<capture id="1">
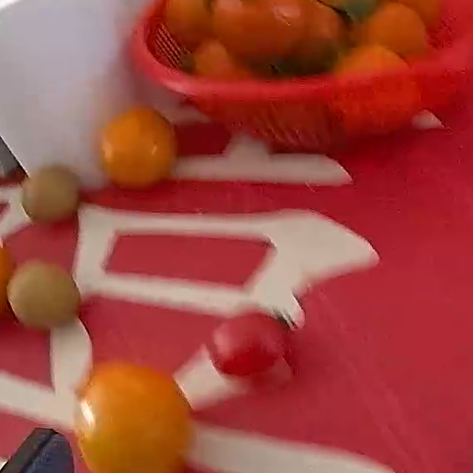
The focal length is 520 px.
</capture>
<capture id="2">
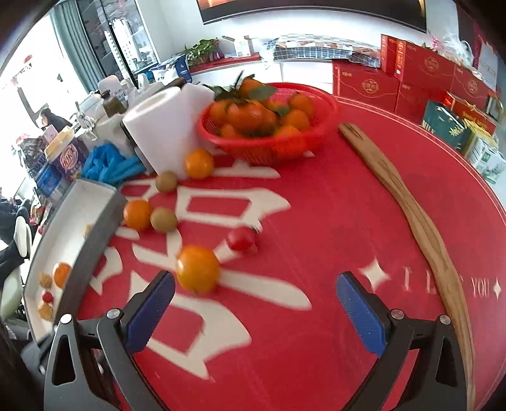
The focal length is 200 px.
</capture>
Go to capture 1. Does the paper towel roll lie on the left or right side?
left
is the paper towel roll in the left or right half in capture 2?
left
